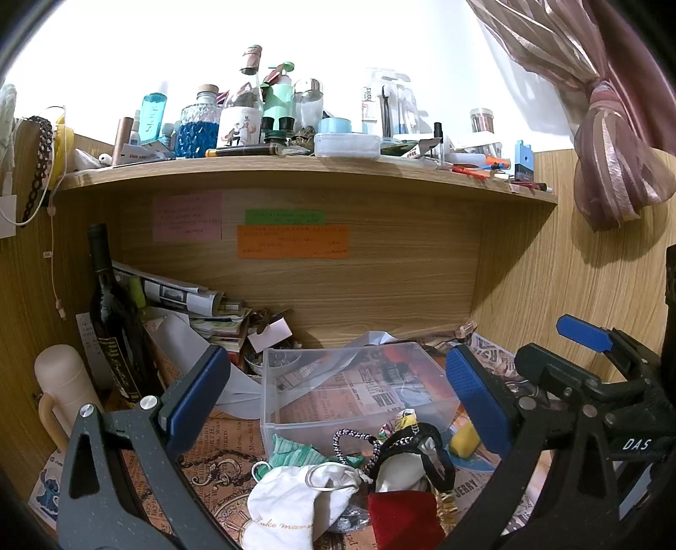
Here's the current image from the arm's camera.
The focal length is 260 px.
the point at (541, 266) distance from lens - 364 millimetres
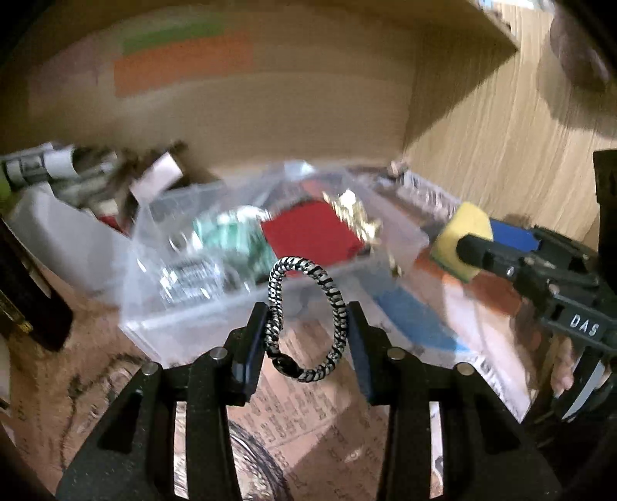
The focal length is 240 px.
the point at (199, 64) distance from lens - 225 millimetres
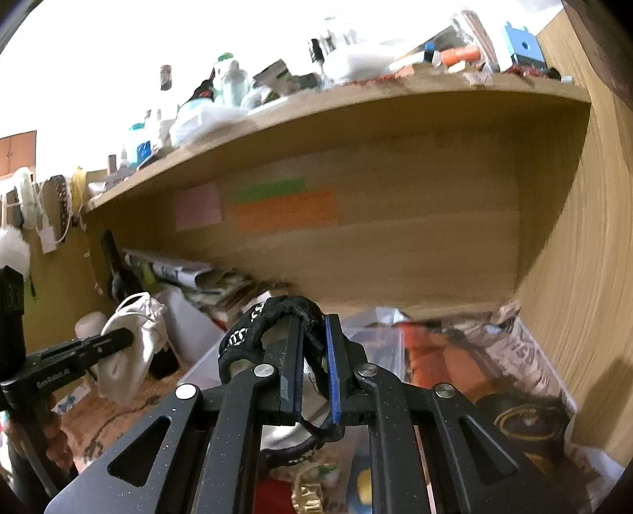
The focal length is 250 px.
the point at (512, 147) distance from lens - 275 millimetres
